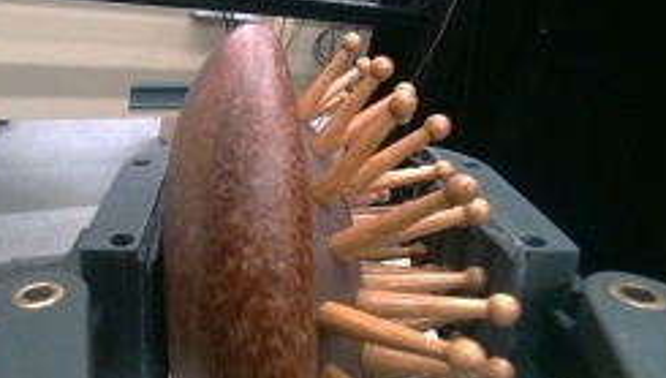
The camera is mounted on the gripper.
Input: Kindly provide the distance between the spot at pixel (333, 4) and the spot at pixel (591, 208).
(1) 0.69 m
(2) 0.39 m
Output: 1
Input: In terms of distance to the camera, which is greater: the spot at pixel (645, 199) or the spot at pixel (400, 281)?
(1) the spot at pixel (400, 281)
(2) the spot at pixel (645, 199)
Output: 2
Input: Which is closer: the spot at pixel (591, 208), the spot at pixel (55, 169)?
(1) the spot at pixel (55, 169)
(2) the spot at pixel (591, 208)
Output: 2
